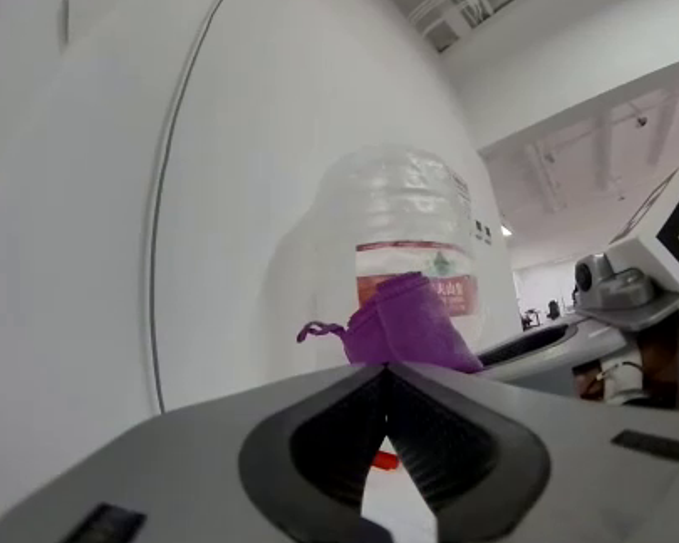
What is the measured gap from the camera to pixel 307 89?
55.9 centimetres

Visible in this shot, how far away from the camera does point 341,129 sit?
2.015 feet

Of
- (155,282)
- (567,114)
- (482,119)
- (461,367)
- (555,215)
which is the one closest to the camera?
(461,367)

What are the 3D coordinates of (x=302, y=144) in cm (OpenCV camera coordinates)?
(-8.9, -27.9, 52.4)

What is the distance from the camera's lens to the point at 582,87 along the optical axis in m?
0.882

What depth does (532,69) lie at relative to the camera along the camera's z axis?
113.4 centimetres

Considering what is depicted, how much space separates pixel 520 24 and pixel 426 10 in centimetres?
80.8

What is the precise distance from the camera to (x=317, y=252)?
0.407m

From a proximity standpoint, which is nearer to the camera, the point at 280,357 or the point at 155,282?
the point at 155,282

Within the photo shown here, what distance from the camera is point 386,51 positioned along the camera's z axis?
3.074 ft

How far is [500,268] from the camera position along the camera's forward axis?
48.16 inches

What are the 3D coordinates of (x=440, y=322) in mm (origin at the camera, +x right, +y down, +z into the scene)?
(57, 31, 139)

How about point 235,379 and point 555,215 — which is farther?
point 555,215

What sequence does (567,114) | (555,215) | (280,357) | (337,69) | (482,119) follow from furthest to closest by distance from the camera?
(555,215) → (482,119) → (567,114) → (337,69) → (280,357)

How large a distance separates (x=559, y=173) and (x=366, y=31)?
188.78 inches

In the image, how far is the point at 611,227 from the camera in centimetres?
398.8

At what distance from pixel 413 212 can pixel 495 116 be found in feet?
5.911

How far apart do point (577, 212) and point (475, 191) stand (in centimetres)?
620.5

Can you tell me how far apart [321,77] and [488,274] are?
1084mm

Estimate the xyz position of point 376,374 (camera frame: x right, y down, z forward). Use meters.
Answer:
(0.014, 0.043, 0.103)

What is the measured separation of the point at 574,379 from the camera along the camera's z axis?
0.077 metres

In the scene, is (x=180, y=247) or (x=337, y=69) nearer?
(x=180, y=247)

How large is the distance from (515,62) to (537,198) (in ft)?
14.360
